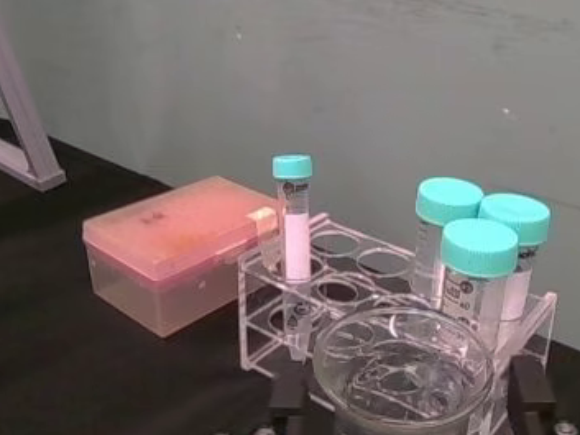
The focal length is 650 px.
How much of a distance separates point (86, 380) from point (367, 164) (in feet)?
1.664

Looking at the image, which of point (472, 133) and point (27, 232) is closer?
point (27, 232)

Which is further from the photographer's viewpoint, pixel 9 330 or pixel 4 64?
pixel 4 64

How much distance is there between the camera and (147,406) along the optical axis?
14.77 inches

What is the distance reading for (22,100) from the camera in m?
0.602

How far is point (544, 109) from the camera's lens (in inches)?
25.22

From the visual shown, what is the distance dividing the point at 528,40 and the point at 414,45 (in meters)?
0.137

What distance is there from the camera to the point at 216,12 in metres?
0.912

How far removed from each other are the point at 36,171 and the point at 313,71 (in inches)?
14.40

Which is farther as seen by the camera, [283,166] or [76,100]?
[76,100]

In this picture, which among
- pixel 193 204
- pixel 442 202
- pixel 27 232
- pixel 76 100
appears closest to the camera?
pixel 442 202

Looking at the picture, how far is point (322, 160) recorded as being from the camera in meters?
0.874

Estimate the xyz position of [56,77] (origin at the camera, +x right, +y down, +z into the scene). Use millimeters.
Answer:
(-441, -268, 1263)

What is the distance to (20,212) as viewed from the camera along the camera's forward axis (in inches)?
23.12

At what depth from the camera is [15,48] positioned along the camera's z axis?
1.326m

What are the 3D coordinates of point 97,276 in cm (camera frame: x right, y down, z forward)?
(-12.8, 3.9, 45.9)

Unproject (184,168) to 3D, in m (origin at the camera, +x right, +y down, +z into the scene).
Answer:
(-0.171, -0.084, 1.093)

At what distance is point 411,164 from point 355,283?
15.55 inches

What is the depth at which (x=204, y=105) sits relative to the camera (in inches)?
39.37

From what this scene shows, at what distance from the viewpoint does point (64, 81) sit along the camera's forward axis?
124.5cm

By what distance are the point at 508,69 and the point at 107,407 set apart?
500 mm

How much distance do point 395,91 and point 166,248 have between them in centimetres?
42.9

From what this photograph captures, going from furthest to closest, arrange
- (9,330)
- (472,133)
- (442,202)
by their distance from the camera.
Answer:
(472,133), (9,330), (442,202)
